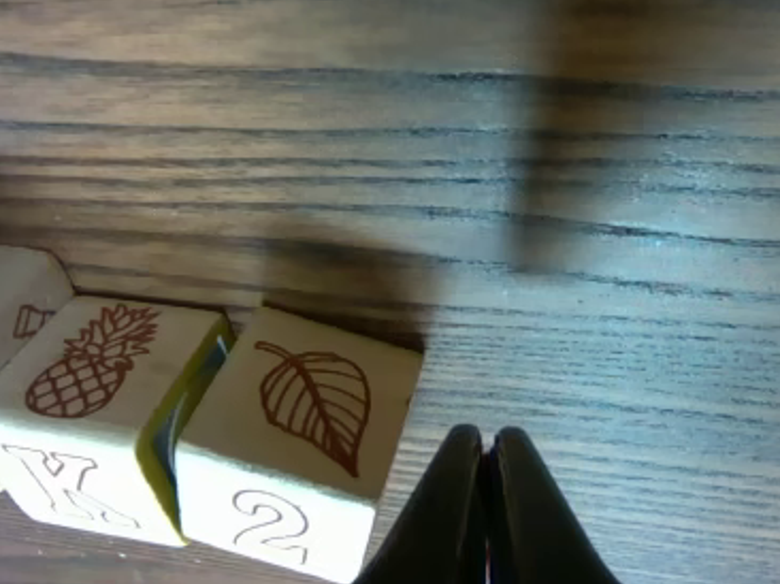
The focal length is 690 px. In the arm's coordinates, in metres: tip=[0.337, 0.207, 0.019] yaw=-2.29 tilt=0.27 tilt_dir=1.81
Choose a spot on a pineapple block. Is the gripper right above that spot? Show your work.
Pineapple block: pixel (75, 418)
Going straight down, the gripper lands at: (507, 332)
Error right in the image ≈ -0.063 m
Error up in the image ≈ -0.004 m
Image right, in the arm's axes = (cos(yaw), sin(yaw)) = (cos(-2.29), sin(-2.29)) = (-0.659, -0.752)
Image up, in the arm's axes = (-sin(yaw), cos(yaw)) = (0.752, -0.659)
Move = error right × image right + error up × image up = -0.063 × (-0.659, -0.752) + (-0.004) × (0.752, -0.659) = (0.039, 0.050) m
Goal = tip + move = (0.337, 0.207) + (0.039, 0.050) = (0.376, 0.257) m
Length of the move = √(0.039² + 0.050²) = 0.063 m
Lined up (within 0.02 m)? 0.063 ≥ 0.02, so no
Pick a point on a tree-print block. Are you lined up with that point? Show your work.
Tree-print block: pixel (288, 440)
Going straight down, the gripper lands at: (507, 332)
Error right in the image ≈ -0.029 m
Error up in the image ≈ -0.003 m
Image right, in the arm's axes = (cos(yaw), sin(yaw)) = (cos(-2.29), sin(-2.29)) = (-0.659, -0.752)
Image up, in the arm's axes = (-sin(yaw), cos(yaw)) = (0.752, -0.659)
Move = error right × image right + error up × image up = -0.029 × (-0.659, -0.752) + (-0.003) × (0.752, -0.659) = (0.017, 0.024) m
Goal = tip + move = (0.337, 0.207) + (0.017, 0.024) = (0.354, 0.231) m
Length of the move = √(0.017² + 0.024²) = 0.029 m
Lined up (within 0.02 m)? 0.029 ≥ 0.02, so no
